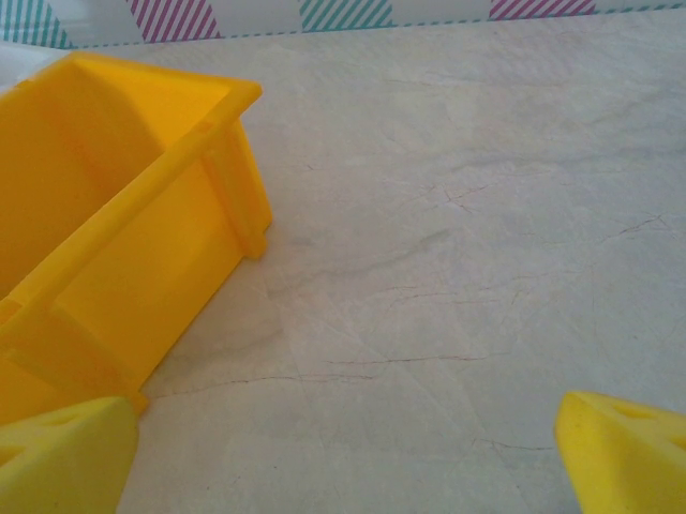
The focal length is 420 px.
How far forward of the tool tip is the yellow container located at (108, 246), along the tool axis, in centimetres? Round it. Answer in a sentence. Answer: Depth-wise, along the approach, the yellow container located at (108, 246) lies in front of the fingers by 6 cm.
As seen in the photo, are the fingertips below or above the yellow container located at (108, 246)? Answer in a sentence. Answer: In the photo, the fingertips are below the yellow container located at (108, 246).
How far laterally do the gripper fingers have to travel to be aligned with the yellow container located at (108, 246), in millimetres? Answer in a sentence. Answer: Measured left/right from the fingertips, the yellow container located at (108, 246) sits 76 mm left.
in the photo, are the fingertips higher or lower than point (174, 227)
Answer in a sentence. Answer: In the photo, the fingertips appear lower than point (174, 227).
